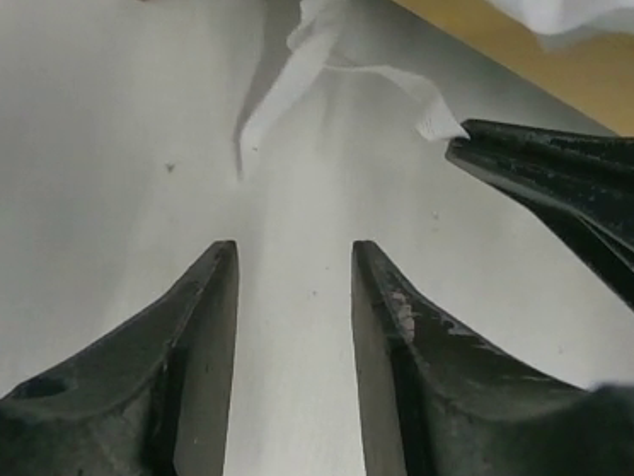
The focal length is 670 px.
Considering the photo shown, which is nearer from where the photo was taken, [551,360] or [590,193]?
[590,193]

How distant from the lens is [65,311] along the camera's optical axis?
18.1cm

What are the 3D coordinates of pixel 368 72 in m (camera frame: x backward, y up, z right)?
(-0.248, 0.063, 0.020)

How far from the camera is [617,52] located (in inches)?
7.37

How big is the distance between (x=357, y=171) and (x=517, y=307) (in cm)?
10.9

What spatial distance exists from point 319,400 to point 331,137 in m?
0.09

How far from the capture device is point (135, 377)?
7.9 centimetres

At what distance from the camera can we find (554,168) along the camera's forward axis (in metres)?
0.16

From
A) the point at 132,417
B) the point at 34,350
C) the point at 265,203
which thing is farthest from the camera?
the point at 265,203

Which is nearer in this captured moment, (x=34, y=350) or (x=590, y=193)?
(x=590, y=193)

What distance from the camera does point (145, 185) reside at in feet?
0.64

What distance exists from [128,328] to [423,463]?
0.05m

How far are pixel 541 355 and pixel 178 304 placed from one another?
0.24 metres

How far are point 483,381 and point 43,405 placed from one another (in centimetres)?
4.7

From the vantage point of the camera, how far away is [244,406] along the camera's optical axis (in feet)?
0.71

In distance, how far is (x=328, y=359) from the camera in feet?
0.78

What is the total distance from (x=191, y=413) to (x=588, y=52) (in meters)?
0.16

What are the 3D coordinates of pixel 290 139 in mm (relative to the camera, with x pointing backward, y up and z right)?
(-226, 34, -9)

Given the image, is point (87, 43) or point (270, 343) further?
point (270, 343)

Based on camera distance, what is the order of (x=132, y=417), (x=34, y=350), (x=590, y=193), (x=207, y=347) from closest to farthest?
(x=132, y=417) < (x=207, y=347) < (x=590, y=193) < (x=34, y=350)

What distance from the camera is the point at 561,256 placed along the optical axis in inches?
12.74

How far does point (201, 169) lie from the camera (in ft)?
0.68

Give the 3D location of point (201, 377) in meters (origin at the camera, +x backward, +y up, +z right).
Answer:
(-0.103, -0.021, -0.017)
